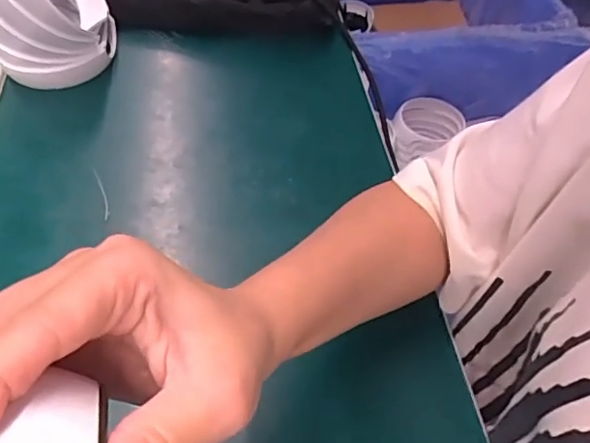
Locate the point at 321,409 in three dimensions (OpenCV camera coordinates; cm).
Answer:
(1.5, 11.5, 33.7)

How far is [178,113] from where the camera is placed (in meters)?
0.481

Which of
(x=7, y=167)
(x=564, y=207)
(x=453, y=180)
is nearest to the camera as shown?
(x=564, y=207)

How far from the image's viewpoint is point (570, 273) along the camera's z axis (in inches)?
10.70

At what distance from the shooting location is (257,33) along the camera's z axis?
53.3 cm

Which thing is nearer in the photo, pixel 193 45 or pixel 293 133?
pixel 293 133

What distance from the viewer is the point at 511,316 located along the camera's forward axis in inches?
12.37

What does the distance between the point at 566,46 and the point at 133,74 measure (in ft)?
2.351

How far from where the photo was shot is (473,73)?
0.898 metres

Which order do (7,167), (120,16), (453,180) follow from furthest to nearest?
1. (120,16)
2. (7,167)
3. (453,180)

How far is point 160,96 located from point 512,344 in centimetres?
35.7

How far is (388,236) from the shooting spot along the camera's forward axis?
0.943ft

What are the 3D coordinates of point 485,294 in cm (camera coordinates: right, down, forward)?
(10.4, 4.0, 30.6)

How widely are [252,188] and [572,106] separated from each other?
246 mm

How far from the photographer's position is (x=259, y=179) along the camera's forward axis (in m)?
0.438

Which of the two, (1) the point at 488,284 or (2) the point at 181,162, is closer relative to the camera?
(1) the point at 488,284

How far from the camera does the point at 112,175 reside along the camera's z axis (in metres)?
0.430

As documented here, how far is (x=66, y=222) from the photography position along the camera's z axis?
405 mm

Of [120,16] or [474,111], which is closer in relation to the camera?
[120,16]

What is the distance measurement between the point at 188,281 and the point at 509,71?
87.9 cm

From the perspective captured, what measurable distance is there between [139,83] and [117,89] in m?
0.022

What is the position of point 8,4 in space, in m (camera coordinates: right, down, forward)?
(-0.237, -0.179, 0.418)

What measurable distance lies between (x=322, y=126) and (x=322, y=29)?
5.15 inches
